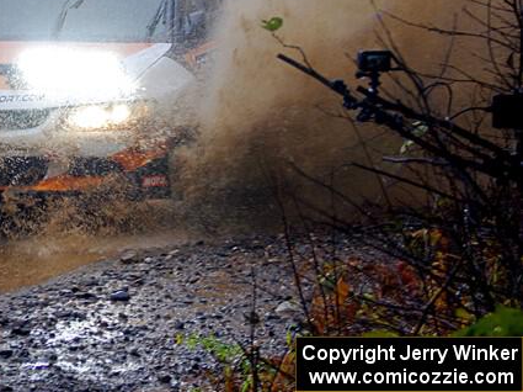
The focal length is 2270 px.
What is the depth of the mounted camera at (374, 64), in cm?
634.8
